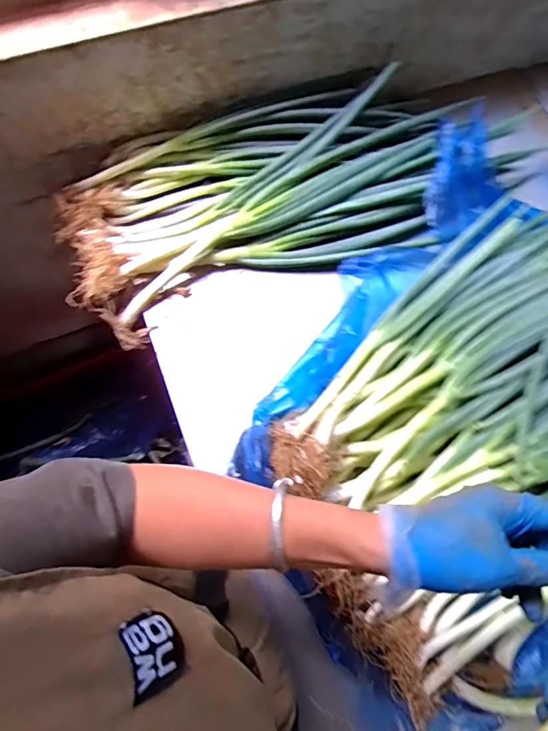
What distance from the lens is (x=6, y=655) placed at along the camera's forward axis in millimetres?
183

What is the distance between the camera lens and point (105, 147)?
0.69 metres

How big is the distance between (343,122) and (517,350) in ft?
1.43

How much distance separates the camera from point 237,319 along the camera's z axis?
709mm

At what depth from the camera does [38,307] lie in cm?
103.8

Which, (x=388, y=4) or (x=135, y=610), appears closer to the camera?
(x=135, y=610)

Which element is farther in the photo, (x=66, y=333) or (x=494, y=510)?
(x=66, y=333)

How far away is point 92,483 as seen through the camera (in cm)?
32.2

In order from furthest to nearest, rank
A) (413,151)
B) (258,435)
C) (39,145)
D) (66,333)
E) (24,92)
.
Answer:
1. (66,333)
2. (413,151)
3. (39,145)
4. (24,92)
5. (258,435)

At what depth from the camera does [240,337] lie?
718 millimetres

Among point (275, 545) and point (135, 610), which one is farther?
point (275, 545)

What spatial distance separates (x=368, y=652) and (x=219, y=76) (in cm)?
76.1

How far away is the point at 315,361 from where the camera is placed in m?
0.54

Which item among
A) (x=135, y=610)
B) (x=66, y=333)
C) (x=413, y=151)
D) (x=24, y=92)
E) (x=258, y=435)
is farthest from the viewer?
(x=66, y=333)

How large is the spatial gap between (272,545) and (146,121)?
2.151ft

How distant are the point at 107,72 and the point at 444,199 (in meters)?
0.51

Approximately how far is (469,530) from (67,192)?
2.268 ft

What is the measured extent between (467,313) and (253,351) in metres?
0.32

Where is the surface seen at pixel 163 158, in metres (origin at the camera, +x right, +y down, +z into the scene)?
(-0.171, -0.322, 0.700)

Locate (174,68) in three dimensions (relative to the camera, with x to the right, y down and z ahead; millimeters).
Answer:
(-139, -415, 628)

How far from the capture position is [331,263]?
700mm

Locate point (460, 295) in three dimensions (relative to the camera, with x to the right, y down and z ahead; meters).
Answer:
(0.251, -0.094, 0.604)

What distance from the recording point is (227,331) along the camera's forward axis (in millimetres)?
711
